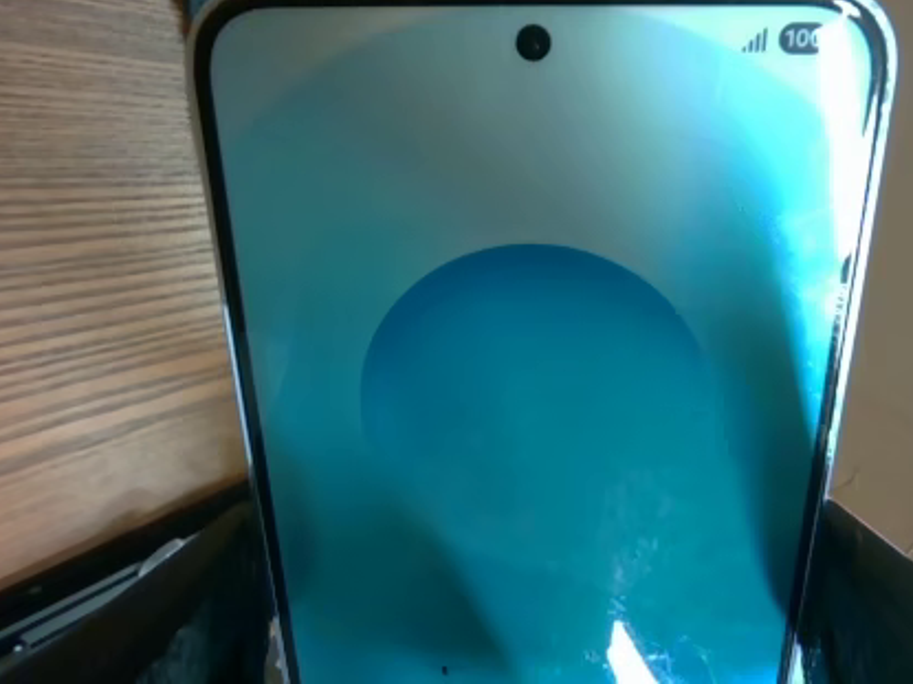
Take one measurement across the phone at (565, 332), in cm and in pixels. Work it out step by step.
Actual size ≈ 6.6 cm
Edge pixels: (230, 335), (850, 330)
Apparent size = √((850 - 230)² + (335 - 330)²) = 620 px
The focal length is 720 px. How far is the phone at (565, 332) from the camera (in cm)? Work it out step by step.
Distance from the camera = focal length · actual size / apparent size = 720 · 6.6 / 620 = 7.7 cm
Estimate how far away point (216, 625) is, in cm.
8.2
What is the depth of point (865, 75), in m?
0.068
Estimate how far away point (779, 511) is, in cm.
8.2
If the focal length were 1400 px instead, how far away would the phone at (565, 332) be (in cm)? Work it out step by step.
Distance from the camera = focal length · actual size / apparent size = 1400 · 6.6 / 620 = 14.9 cm
